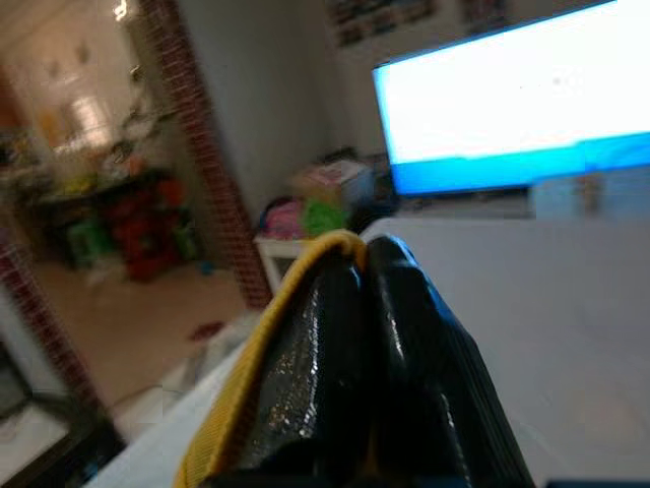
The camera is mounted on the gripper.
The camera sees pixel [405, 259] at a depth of 0.08 m.
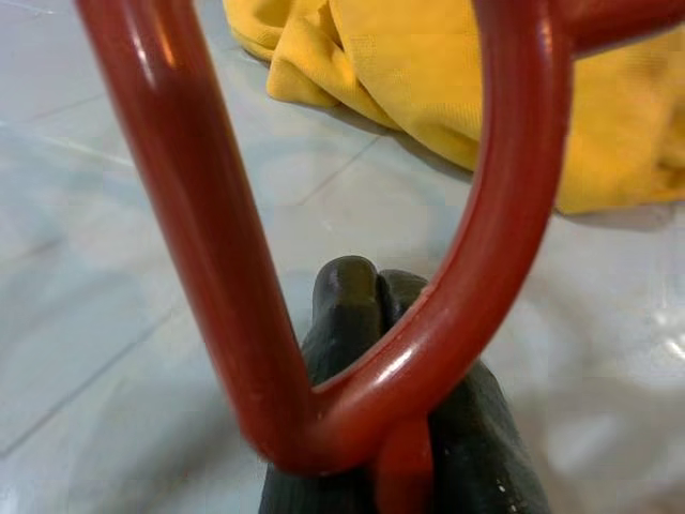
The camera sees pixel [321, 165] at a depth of 0.17 m.
